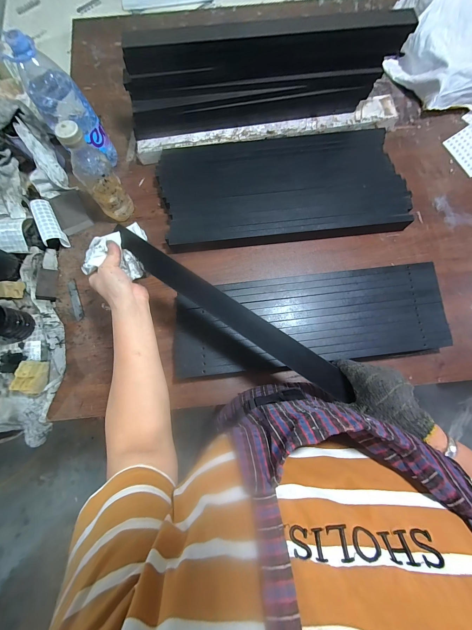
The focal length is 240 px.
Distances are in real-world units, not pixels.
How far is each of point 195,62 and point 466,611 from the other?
822 mm

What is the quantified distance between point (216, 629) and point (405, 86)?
1114mm

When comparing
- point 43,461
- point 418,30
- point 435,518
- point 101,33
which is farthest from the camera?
point 43,461

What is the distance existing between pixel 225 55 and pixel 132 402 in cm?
69.9

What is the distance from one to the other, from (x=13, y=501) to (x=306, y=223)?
71.82 inches

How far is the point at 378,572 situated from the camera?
0.488ft

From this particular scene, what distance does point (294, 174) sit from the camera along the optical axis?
57.7cm

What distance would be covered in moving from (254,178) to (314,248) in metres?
0.221

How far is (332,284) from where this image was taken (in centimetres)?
52.4

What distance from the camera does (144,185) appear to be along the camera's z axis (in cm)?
62.4

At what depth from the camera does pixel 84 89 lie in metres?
0.686

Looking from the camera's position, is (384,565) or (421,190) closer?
(384,565)

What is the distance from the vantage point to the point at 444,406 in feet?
4.593

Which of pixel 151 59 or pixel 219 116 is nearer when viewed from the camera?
pixel 151 59

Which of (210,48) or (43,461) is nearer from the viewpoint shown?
(210,48)

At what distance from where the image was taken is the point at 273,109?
0.598 m

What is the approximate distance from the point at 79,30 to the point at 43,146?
0.513 metres

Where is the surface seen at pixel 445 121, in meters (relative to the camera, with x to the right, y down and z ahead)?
(0.576, -0.532, 0.663)

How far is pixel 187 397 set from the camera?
0.508 m

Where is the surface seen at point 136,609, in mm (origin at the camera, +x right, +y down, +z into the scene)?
(-60, 178, 146)

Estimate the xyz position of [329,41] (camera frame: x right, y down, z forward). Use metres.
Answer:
(0.196, -0.570, 0.502)

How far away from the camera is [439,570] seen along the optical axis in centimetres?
14.9

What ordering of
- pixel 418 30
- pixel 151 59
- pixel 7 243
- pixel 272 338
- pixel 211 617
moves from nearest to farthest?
1. pixel 211 617
2. pixel 272 338
3. pixel 151 59
4. pixel 7 243
5. pixel 418 30
